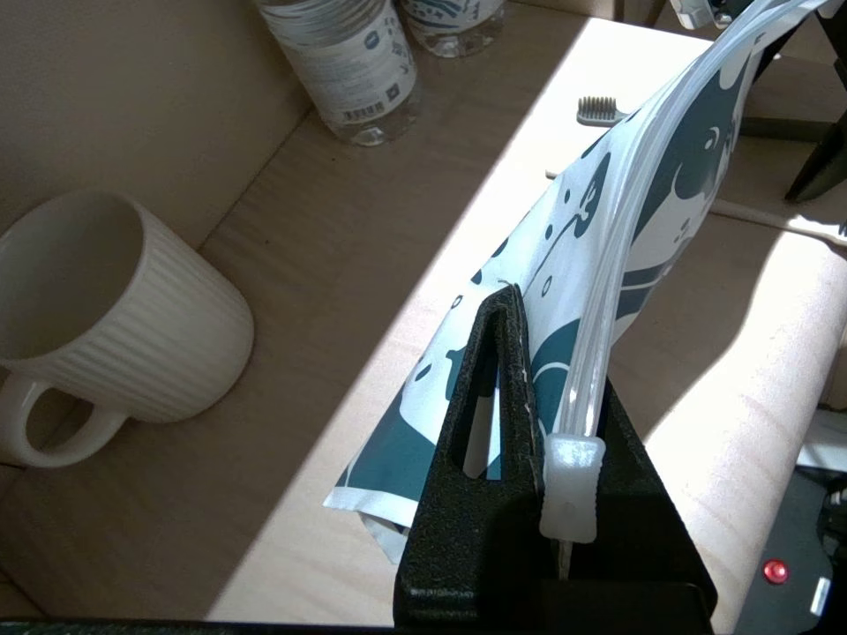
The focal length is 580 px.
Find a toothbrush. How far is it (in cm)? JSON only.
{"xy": [596, 113], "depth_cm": 34.7}
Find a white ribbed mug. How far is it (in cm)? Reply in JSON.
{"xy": [114, 323], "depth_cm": 24.1}
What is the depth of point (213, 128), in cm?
34.9
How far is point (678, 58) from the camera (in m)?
0.360
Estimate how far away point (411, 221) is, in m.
0.348
